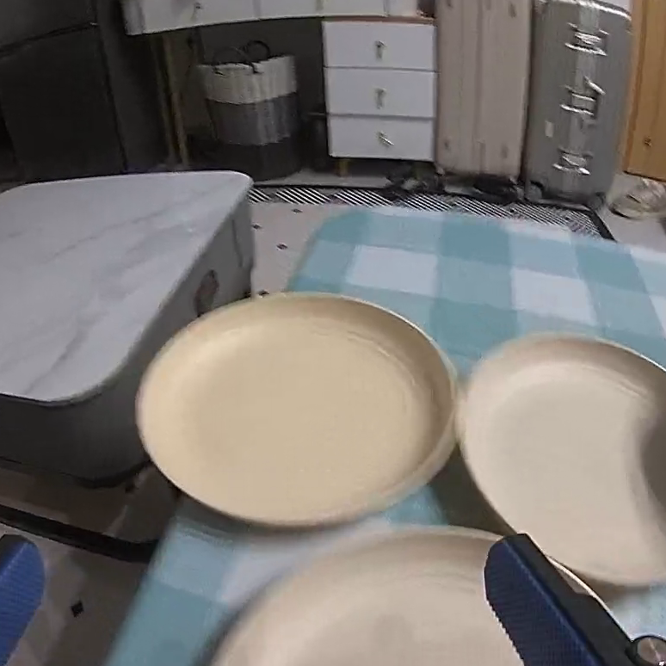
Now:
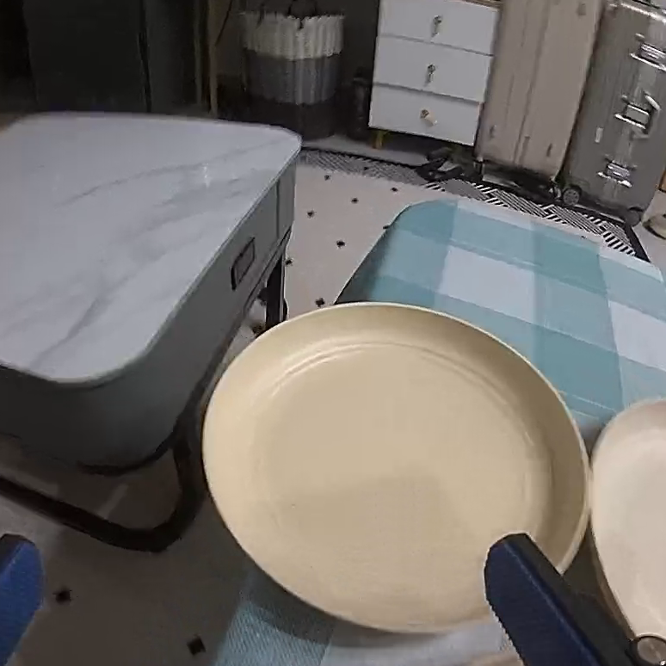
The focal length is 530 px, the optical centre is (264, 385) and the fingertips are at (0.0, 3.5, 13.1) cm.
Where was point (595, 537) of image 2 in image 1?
[468, 452]
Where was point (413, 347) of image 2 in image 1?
[309, 325]
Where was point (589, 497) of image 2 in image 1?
[460, 419]
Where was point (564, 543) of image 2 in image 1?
[433, 454]
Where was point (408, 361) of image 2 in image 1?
[306, 337]
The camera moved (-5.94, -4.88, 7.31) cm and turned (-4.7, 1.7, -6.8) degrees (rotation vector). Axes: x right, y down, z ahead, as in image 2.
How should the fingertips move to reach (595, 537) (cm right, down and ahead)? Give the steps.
Match in image 1: (468, 452)
Lens distortion: too large to triangulate
Depth ≈ 21.0 cm
Right of the camera ≈ 15.8 cm
Down from the camera ≈ 7.3 cm
From the fingertips = (right, down, depth) - fingertips = (15.8, 7.3, 21.0) - (0.0, 3.5, 13.1) = (15.8, 3.8, 7.9) cm
If I closed now, would that point be between the fingertips? no
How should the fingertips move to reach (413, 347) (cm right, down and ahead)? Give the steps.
Match in image 1: (309, 325)
Lens distortion: small
With the camera's turn undone = (309, 325) rotated by (4.7, -1.7, 6.8) degrees = (303, 286)
Disparity in x = 303 - 413 = -110 px
Pixels from centre = 303 - 264 = 39 px
Depth = (focal length * move right - pixels from centre * move ahead) / disparity = (530 * (-5.94) - 39 * 7.31) / (-110) = (-3148.2 - 285.09) / (-110) = -3433.29 / (-110) = 31.2 cm
Right of the camera ≈ 9.0 cm
Down from the camera ≈ -2.3 cm
From the fingertips = (right, down, depth) - fingertips = (9.0, -2.3, 31.2) - (0.0, 3.5, 13.1) = (9.0, -5.8, 18.1) cm
If I closed now, would that point be between the fingertips? no
